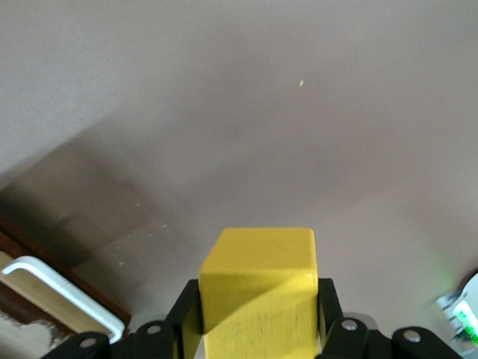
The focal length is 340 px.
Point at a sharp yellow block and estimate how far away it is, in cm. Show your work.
Position in the image: (258, 277)
Edges: (202, 300), (316, 300)
Size in pixels = 316 - 202 = 114 px
True size ≈ 4.7 cm
Depth = focal length × true size / size in pixels = 340 × 4.7 / 114 = 14.0 cm
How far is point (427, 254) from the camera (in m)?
0.596
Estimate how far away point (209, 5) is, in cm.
39.5
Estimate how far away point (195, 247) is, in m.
0.573
